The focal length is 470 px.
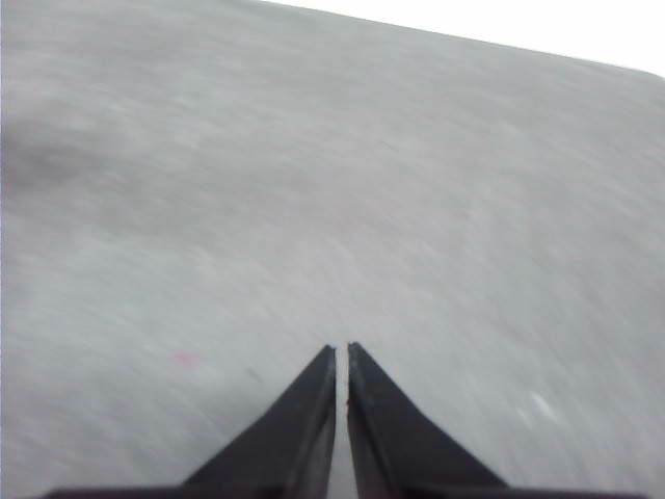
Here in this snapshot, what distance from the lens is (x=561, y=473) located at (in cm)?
23.5

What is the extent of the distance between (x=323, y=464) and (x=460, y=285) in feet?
0.785

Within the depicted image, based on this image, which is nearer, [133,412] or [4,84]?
[133,412]

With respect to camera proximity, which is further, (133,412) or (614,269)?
(614,269)

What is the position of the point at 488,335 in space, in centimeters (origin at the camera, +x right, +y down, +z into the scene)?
(9.1, 5.4, 29.0)

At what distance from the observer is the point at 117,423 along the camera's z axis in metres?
0.223

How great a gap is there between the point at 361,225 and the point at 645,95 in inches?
18.17

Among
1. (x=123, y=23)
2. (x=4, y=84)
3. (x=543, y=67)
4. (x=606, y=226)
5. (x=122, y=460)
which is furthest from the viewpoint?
(x=543, y=67)

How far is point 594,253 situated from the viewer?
14.08 inches

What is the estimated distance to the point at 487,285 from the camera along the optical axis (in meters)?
0.320

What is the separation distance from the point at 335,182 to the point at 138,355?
196mm

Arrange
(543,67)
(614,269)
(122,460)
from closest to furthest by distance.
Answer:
(122,460)
(614,269)
(543,67)

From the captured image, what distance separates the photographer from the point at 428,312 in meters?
0.296

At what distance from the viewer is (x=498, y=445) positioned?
0.241 metres

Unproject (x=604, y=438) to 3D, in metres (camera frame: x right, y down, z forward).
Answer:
(0.140, 0.102, 0.252)

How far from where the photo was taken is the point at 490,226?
0.364 meters

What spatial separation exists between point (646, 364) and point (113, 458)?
30.2 cm

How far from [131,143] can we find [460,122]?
0.305m

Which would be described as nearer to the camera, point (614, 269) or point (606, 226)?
point (614, 269)

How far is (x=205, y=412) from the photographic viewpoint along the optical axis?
0.762 feet

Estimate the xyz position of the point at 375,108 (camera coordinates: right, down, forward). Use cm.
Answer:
(3.4, -13.8, 46.7)

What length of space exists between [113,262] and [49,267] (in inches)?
1.37

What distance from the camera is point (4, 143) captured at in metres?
0.354
